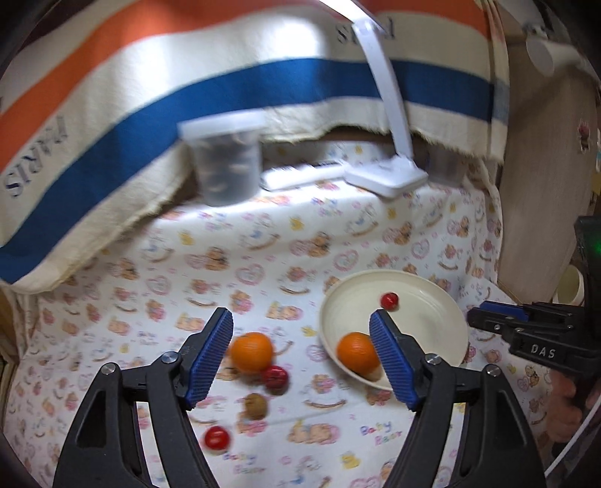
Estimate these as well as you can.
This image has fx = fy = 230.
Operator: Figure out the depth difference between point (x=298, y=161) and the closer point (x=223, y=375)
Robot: 12.3 centimeters
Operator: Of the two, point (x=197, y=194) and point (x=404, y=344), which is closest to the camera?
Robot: point (x=404, y=344)
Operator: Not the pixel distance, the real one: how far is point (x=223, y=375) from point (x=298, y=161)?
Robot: 31.7 centimeters
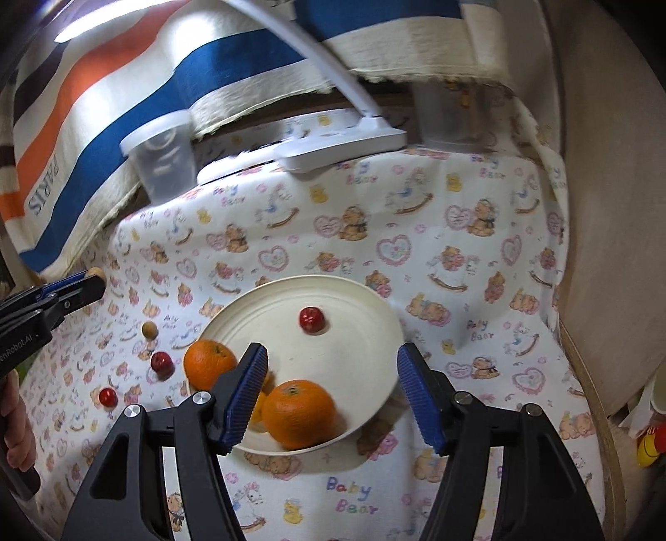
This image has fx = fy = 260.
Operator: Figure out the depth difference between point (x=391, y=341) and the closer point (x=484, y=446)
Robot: 15.3 centimeters
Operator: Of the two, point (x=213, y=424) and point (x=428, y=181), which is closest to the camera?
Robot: point (x=213, y=424)
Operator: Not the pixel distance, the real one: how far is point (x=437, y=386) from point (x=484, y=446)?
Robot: 3.2 centimeters
